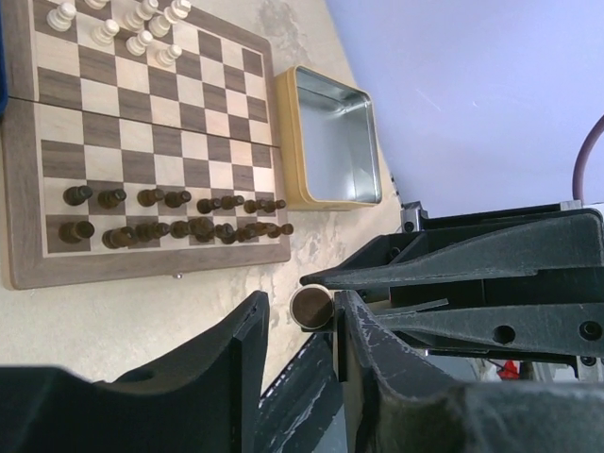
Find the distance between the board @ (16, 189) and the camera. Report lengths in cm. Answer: 31.1
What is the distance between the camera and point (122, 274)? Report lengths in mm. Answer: 360
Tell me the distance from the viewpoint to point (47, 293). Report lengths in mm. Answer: 339
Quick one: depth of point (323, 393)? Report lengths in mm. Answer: 549
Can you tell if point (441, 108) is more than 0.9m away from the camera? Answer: No.
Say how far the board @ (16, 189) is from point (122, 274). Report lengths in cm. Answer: 10.1
